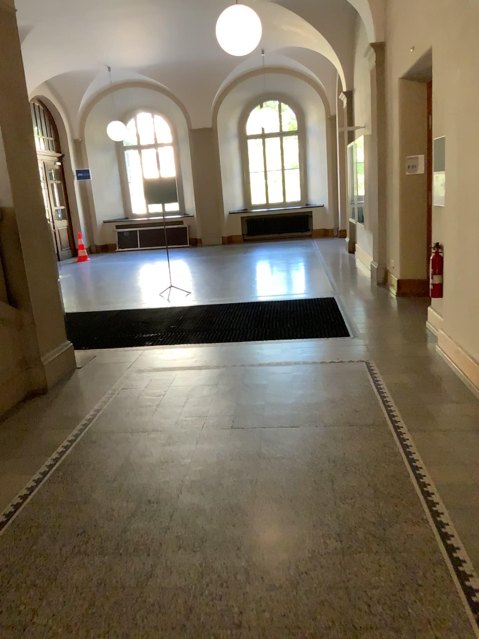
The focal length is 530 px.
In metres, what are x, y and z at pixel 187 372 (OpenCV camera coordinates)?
(-0.44, 0.51, 4.60)

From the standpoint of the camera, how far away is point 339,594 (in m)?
2.01

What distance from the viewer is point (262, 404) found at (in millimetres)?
3822

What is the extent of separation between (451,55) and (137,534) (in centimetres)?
376

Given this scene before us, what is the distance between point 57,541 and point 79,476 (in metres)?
0.57

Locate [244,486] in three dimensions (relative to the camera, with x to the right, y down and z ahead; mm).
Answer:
(32, 915, 2789)

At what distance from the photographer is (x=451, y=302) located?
423cm

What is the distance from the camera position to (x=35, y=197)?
4.31 metres

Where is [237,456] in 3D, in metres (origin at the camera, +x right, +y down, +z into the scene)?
(-0.01, 0.84, 3.10)

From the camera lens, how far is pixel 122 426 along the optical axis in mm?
3604

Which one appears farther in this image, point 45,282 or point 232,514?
point 45,282

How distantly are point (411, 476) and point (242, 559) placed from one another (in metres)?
1.03

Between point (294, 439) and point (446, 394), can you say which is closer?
point (294, 439)

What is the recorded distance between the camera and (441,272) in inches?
176

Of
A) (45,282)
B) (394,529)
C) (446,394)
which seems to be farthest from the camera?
(45,282)

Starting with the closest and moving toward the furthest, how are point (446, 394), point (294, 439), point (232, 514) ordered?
1. point (232, 514)
2. point (294, 439)
3. point (446, 394)

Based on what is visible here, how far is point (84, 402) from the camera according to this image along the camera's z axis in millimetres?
4105

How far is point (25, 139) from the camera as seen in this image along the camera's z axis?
4.23 metres

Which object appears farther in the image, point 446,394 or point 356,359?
point 356,359

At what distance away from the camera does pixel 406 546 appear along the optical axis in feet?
7.34

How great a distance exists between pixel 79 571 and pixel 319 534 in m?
1.04

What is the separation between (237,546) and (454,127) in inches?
129

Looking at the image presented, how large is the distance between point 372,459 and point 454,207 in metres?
2.18
